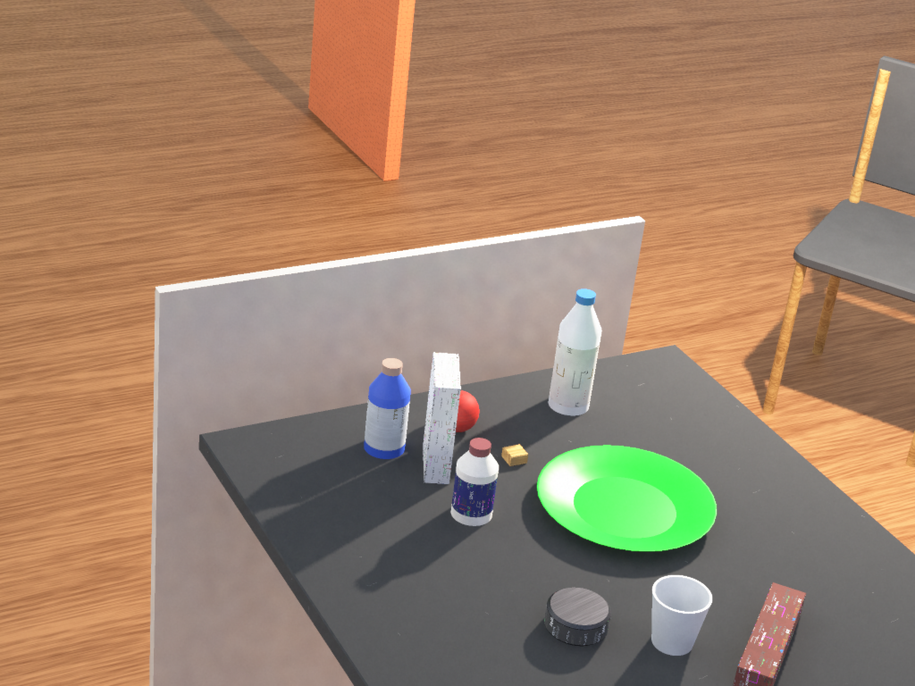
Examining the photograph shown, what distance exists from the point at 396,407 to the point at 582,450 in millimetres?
296

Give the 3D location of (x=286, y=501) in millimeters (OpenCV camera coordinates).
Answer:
(-243, 225, 2419)

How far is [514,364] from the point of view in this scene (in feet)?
9.821

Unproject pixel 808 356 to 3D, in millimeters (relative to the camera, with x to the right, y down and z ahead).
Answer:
(952, 38, 4626)

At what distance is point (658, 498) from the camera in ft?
8.242

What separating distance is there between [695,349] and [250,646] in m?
1.936

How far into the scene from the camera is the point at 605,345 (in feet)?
10.088

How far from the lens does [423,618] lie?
2227 mm

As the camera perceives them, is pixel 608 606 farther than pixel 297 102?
No

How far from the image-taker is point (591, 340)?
2.630m

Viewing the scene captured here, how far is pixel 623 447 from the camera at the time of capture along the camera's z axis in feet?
8.492

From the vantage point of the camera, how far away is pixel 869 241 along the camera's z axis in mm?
4216

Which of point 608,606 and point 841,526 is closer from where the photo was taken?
point 608,606

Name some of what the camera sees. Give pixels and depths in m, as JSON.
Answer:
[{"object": "box", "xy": [770, 637], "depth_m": 2.208}]

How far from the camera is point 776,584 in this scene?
2306 millimetres

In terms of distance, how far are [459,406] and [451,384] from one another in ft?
0.548

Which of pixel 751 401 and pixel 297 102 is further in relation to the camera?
pixel 297 102

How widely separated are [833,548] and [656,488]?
10.66 inches
